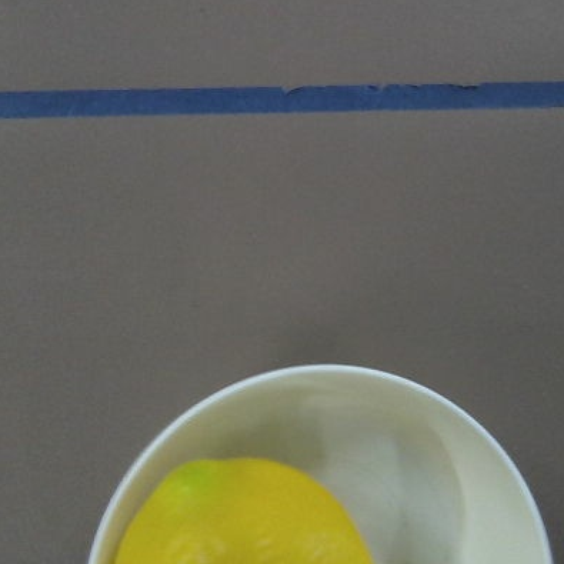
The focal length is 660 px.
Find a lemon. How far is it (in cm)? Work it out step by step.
Position in the image: (243, 531)
Endpoints: (124, 534), (357, 534)
Size in pixels = 357 − 124 = 233 px
Real size ≈ 6.3 cm
Distance from the camera = focal length × real size / size in pixels = 660 × 6.3 / 233 = 17.8 cm
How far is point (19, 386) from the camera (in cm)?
22.1
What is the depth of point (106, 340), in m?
0.223
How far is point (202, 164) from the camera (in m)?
0.231
